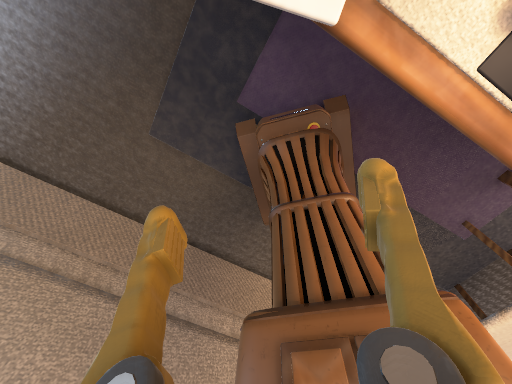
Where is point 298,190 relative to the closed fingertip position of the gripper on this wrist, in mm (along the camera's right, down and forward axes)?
(125, -12, 587)

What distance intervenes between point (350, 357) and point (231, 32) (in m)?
1.07

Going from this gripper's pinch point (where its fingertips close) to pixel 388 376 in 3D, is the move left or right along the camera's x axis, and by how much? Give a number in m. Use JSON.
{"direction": "right", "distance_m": 0.020}

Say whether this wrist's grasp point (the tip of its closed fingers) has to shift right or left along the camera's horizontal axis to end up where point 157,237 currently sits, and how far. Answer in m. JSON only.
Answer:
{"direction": "left", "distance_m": 0.052}

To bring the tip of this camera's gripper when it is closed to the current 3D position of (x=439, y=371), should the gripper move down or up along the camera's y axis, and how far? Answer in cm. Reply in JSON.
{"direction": "down", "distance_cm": 2.7}

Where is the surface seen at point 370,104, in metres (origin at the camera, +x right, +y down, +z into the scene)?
(0.500, -0.382, 1.035)

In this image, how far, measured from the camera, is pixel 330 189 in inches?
27.06

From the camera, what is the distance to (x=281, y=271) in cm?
48.7

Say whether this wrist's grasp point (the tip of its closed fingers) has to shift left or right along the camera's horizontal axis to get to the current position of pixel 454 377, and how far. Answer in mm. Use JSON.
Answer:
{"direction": "right", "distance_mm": 31}

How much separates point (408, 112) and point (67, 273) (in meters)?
1.62

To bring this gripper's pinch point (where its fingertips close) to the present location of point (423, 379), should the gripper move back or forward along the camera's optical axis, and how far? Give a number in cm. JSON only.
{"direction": "back", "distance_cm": 9.2}

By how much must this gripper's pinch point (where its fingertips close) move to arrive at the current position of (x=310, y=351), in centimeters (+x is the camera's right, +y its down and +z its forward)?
(6.7, 20.2, 17.5)

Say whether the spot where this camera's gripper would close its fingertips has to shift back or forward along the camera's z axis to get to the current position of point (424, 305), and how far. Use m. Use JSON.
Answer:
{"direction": "back", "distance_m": 0.078}

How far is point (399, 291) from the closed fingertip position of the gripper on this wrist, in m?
0.08

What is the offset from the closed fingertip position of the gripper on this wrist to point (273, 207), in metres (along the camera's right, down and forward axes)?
(0.048, 0.040, 0.578)

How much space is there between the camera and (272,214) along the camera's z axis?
2.208 ft

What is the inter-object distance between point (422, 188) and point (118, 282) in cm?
154.6

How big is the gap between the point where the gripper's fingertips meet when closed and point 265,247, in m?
1.39

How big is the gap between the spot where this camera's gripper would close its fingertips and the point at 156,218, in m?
0.06

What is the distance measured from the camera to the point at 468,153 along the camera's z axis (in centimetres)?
112.5
